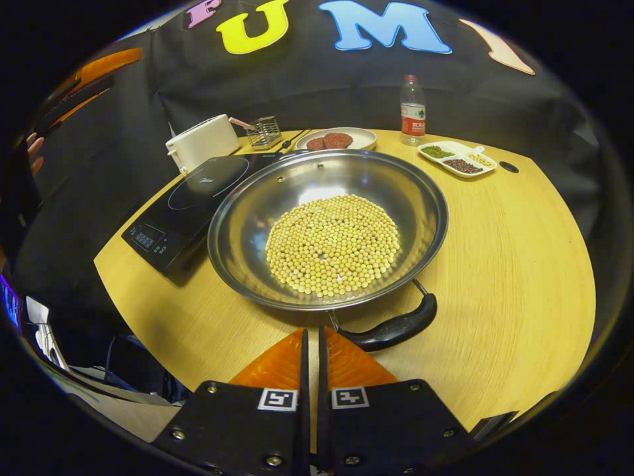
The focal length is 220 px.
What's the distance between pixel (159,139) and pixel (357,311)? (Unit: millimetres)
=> approximately 1191 mm
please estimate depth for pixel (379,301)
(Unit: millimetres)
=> approximately 203 mm
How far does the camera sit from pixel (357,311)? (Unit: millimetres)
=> approximately 199 mm
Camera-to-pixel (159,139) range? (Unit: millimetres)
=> approximately 742 mm
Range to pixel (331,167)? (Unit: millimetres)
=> approximately 310 mm
